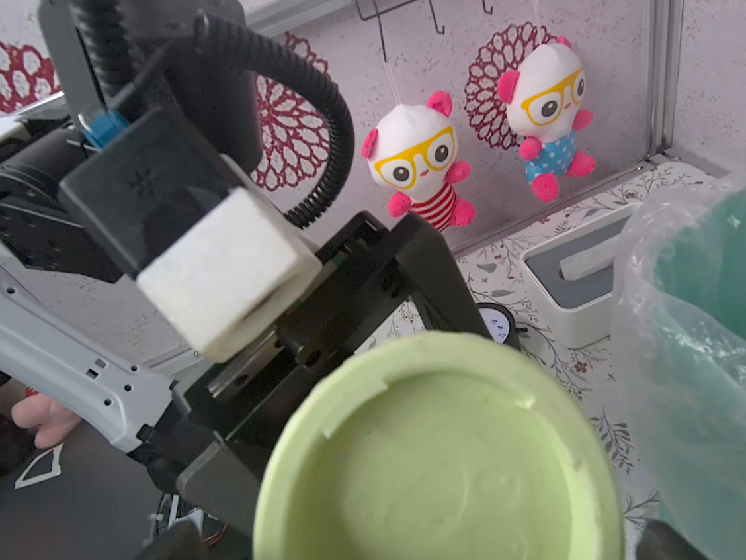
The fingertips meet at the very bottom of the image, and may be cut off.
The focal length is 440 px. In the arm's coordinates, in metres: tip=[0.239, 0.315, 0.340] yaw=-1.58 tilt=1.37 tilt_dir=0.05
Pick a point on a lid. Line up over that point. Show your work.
Lid: pixel (438, 528)
Spot straight below the gripper: (424, 550)
Error right in the picture ≈ 0.005 m
Error up in the picture ≈ 0.001 m
Picture right, in the arm's axes = (cos(yaw), sin(yaw)) = (cos(-1.58), sin(-1.58)) = (-0.009, -1.000)
Picture up, in the arm's axes = (-sin(yaw), cos(yaw)) = (1.000, -0.009)
Move = error right × picture right + error up × picture up = 0.005 × (-0.009, -1.000) + 0.001 × (1.000, -0.009) = (0.001, -0.005) m
Goal = tip + move = (0.239, 0.315) + (0.001, -0.005) = (0.240, 0.310) m
Length of the move = √(0.001² + (-0.005)²) = 0.005 m
Lined up to begin with (within 0.02 m)? 0.005 < 0.02, so yes
